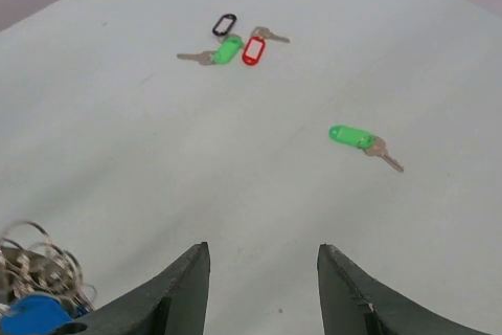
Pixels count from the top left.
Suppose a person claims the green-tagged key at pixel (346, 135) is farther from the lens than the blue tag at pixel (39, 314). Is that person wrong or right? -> Right.
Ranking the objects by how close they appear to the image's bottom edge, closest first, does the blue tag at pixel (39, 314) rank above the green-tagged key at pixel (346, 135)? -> Yes.
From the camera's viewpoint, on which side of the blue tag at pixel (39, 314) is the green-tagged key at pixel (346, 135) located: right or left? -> Right.
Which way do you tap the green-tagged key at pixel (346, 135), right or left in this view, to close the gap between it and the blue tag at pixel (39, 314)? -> Left.
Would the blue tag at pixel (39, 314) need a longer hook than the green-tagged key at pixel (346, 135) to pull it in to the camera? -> No.
